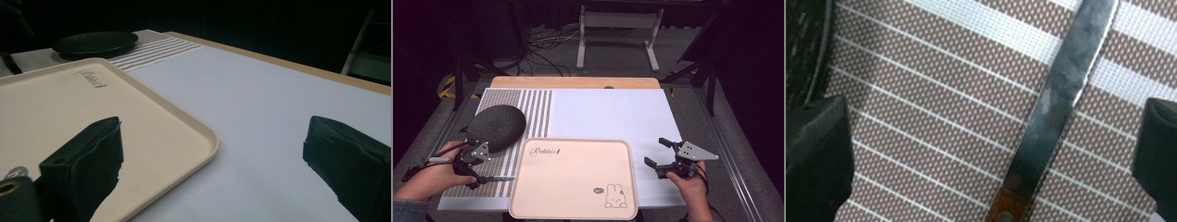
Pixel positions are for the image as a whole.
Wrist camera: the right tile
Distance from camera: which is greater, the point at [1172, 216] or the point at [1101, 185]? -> The point at [1101, 185], I'd say.
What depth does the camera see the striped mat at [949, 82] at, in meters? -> Approximately 0.146 m.
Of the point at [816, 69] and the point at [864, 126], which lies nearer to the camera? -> Looks like the point at [816, 69].
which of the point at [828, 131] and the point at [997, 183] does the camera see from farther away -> The point at [997, 183], I'd say.
